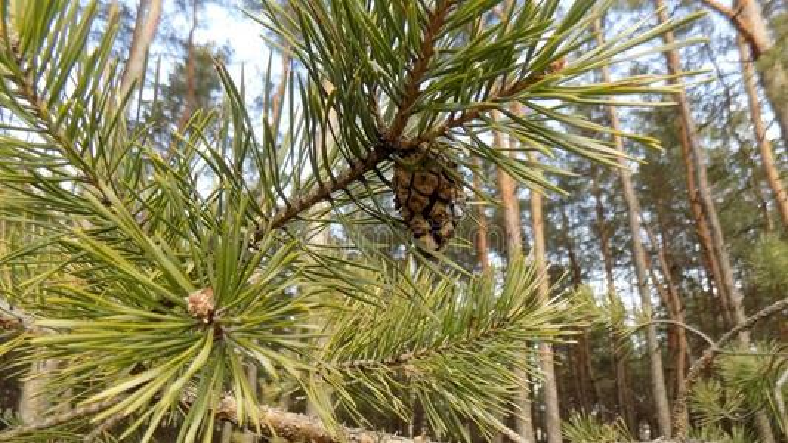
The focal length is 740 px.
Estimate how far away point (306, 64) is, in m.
0.320
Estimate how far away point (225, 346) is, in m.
0.282
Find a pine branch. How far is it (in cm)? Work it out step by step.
Pixel: (479, 108)
Endpoints: (404, 148), (559, 64)
Apparent span = √((559 - 404)² + (148 - 64)²) = 176 px
Real span ≈ 7.6 cm
Depth = focal length · real span / apparent span = 740 · 7.6 / 176 = 32.0 cm
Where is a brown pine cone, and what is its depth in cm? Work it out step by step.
Pixel: (429, 197)
Endpoints: (417, 149), (441, 250)
Apparent span = √((441 - 417)² + (250 - 149)²) = 104 px
Real span ≈ 4.7 cm
Depth = focal length · real span / apparent span = 740 · 4.7 / 104 = 33.4 cm
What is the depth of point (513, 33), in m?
0.273
